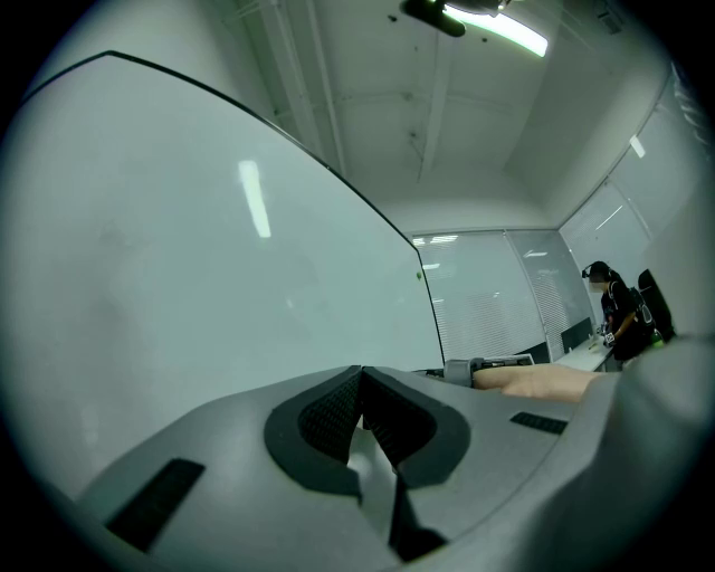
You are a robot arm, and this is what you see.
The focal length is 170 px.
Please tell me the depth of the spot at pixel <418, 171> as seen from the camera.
Somewhere near 76.8 in.

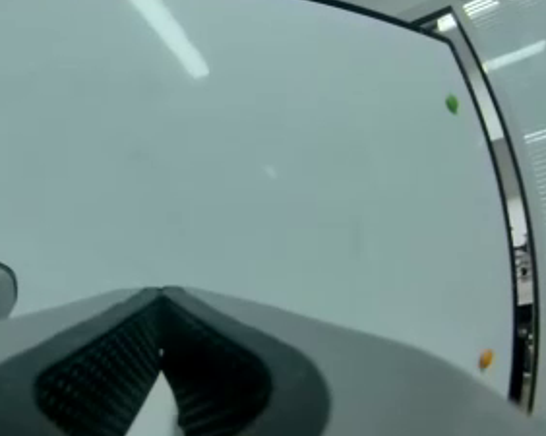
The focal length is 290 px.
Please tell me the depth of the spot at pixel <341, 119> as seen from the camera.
Somewhere near 14.6 in.

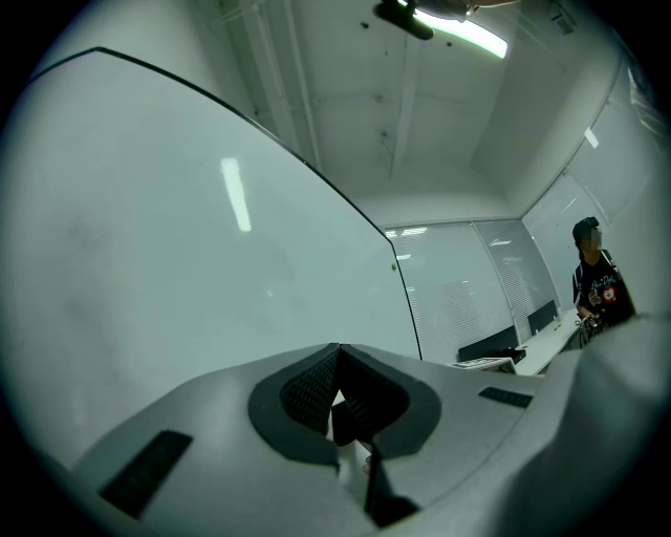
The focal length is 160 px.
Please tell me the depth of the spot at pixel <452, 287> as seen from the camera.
Somewhere near 54.1 in.

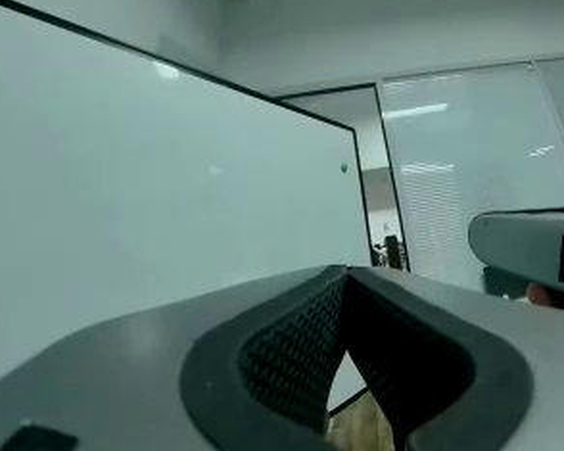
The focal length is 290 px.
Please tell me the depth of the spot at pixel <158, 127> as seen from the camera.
Somewhere near 22.2 in.

